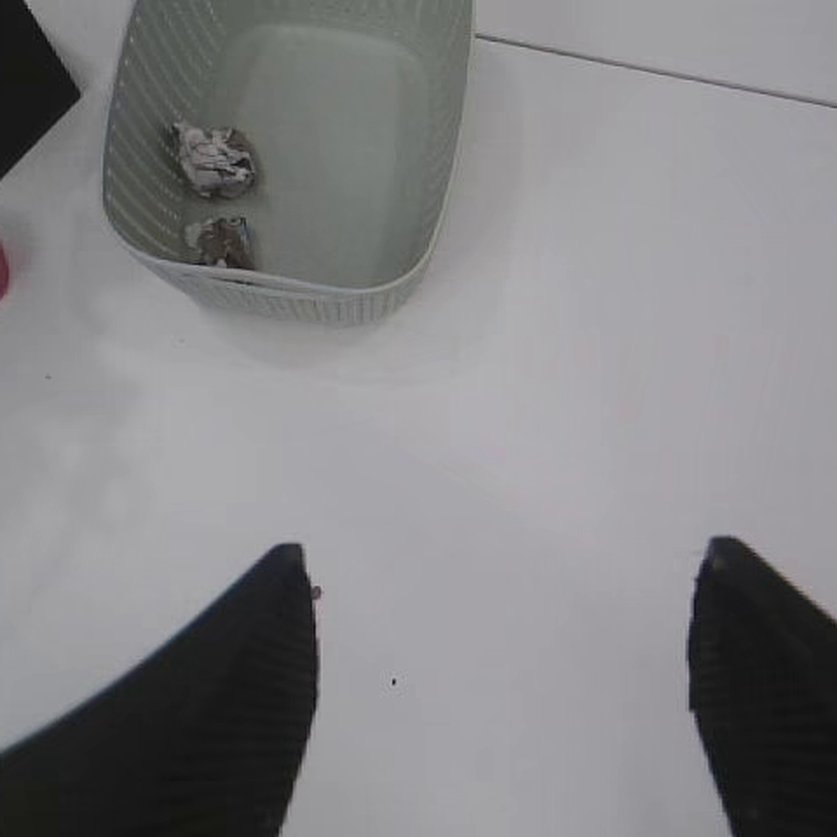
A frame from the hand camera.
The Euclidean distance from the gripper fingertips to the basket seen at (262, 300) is 31.2 cm.
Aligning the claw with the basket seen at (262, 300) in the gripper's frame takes 10.7 cm to the left and 5.8 cm down.
